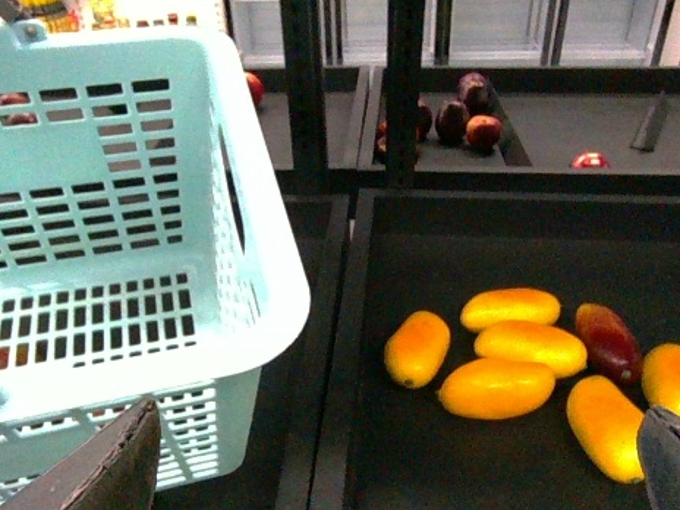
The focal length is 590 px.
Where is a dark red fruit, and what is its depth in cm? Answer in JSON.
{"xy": [610, 340], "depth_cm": 64.7}
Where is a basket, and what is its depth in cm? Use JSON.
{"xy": [72, 229], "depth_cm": 45.3}
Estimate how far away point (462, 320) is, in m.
0.72
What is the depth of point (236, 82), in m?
0.35
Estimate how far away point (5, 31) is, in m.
0.36
